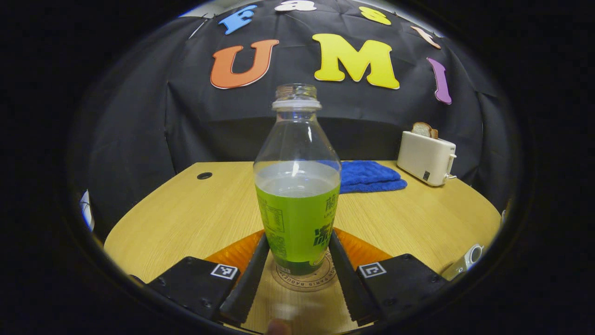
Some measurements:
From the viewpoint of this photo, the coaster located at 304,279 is twelve centimetres away.
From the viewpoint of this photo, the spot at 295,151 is eight centimetres away.
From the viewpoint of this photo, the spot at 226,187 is thirty-one centimetres away.
